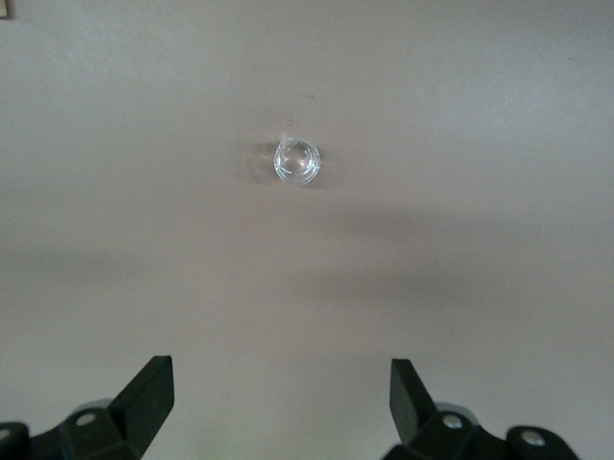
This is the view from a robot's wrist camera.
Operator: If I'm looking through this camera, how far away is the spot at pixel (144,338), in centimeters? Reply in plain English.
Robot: In camera coordinates, the spot at pixel (144,338) has a depth of 49.2 cm.
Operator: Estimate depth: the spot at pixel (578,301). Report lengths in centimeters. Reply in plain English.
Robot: The spot at pixel (578,301) is at a depth of 54.5 cm.
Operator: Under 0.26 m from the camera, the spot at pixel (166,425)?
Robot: no
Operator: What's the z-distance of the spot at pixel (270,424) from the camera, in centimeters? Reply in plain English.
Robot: The spot at pixel (270,424) appears at a camera distance of 55.2 cm.
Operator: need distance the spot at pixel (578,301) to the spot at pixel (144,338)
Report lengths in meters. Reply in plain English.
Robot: Straight-line distance, the spot at pixel (578,301) to the spot at pixel (144,338): 0.623 m.
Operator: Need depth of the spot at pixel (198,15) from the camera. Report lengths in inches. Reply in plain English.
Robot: The spot at pixel (198,15) appears at a camera distance of 15.4 in.
